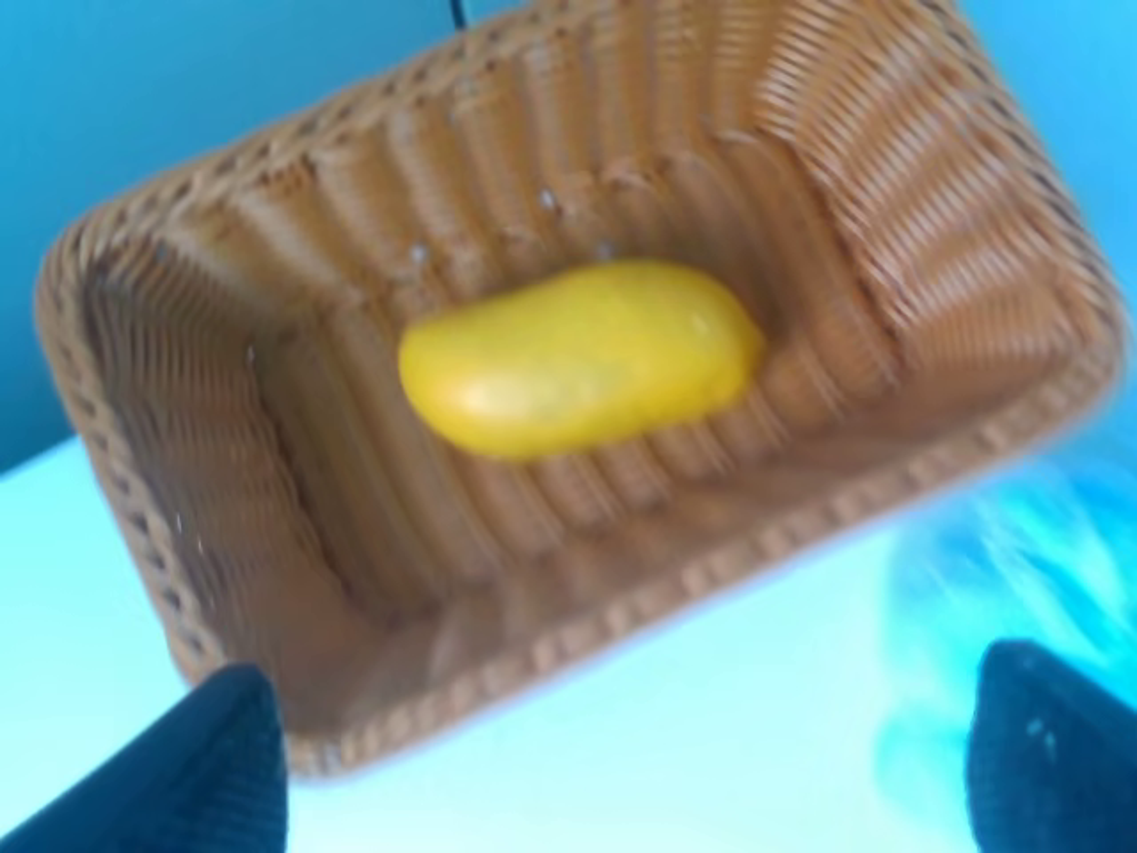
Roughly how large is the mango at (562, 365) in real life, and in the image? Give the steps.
Physical span: about 12.6 cm
Opposite edges: (415, 406), (747, 314)
Span in pixels = sqrt((747 - 415)^2 + (406 - 314)^2) = 345 px
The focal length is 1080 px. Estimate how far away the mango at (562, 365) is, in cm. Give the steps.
Distance = focal length * physical span / span in pixels = 1080 * 12.6 / 345 = 39.4 cm
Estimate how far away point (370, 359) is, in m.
0.425
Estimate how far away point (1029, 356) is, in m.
0.366
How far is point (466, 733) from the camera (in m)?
0.399
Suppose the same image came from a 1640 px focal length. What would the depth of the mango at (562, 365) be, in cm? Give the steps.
Distance = focal length * physical span / span in pixels = 1640 * 12.6 / 345 = 59.9 cm
